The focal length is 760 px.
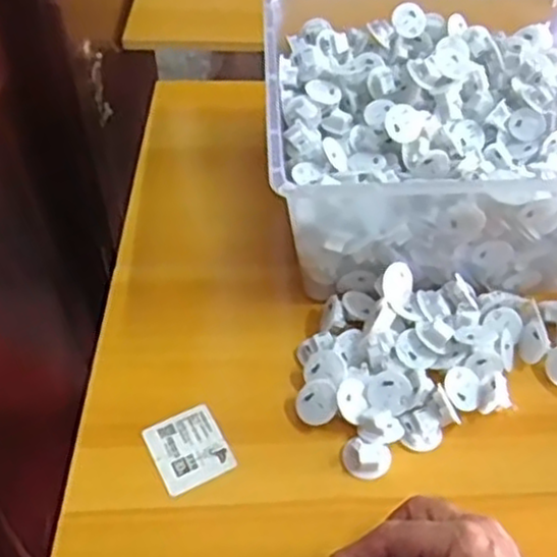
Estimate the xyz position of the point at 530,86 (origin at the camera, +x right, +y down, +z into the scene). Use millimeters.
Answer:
(235, -179, 679)

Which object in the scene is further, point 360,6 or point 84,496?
point 360,6

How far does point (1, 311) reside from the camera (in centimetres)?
69.0

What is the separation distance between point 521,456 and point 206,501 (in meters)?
0.227

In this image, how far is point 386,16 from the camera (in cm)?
70.3

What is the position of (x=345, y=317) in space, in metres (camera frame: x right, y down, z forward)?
(0.055, 0.031, 0.601)

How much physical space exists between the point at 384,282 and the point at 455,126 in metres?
0.183

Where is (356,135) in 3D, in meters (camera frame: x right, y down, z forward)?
(0.071, -0.127, 0.667)

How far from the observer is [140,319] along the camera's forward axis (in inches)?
24.76

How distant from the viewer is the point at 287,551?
1.616ft

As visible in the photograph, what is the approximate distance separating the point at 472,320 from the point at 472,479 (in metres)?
0.125

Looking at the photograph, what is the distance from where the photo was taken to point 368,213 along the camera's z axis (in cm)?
58.9

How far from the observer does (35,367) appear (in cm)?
78.7

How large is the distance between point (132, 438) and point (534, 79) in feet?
1.545

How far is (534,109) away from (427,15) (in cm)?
14.0

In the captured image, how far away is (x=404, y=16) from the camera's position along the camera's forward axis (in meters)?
0.706

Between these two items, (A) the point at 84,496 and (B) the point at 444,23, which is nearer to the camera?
(A) the point at 84,496

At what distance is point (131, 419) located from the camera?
568 mm

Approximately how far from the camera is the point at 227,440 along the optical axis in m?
0.554

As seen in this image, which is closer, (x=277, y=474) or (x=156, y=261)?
(x=277, y=474)

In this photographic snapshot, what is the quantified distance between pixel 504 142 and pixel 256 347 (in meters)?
0.293
